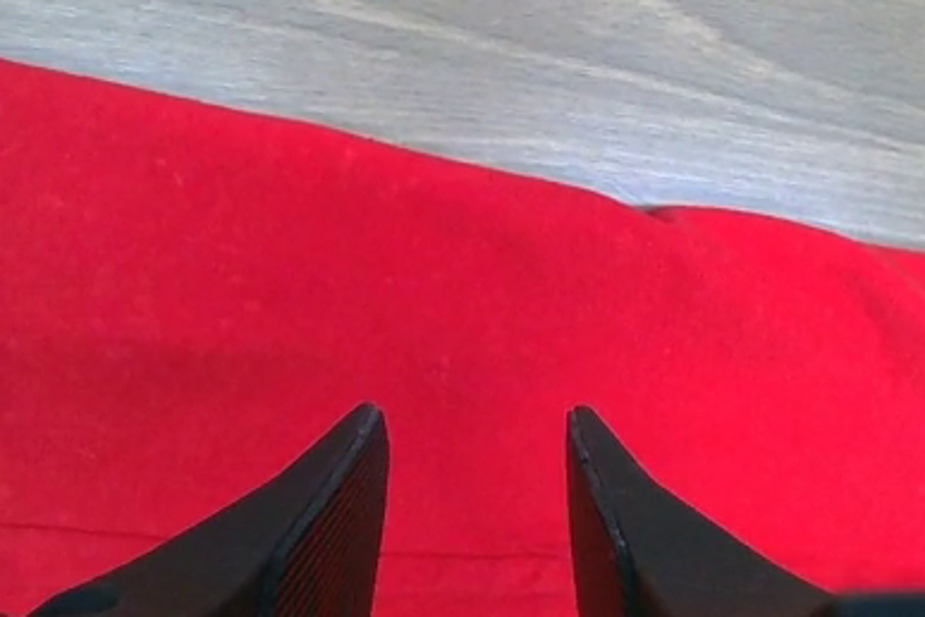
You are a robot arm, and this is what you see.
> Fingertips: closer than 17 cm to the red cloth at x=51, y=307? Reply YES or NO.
YES.
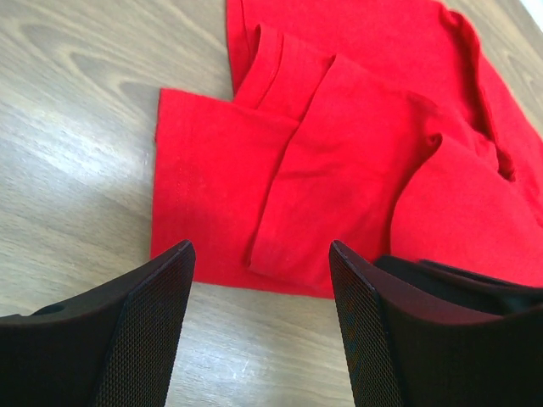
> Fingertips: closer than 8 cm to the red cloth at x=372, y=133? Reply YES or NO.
NO.
